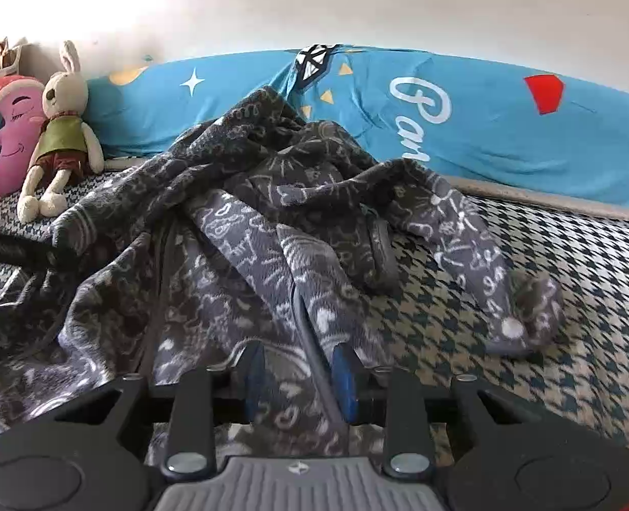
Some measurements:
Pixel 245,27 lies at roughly 22.0 inches from the camera.
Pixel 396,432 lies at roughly 2.6 inches from the camera.
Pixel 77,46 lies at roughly 26.1 inches from the camera.
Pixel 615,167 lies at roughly 15.1 inches from the camera.
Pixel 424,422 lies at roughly 2.7 inches from the camera.
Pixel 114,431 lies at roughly 2.3 inches from the camera.
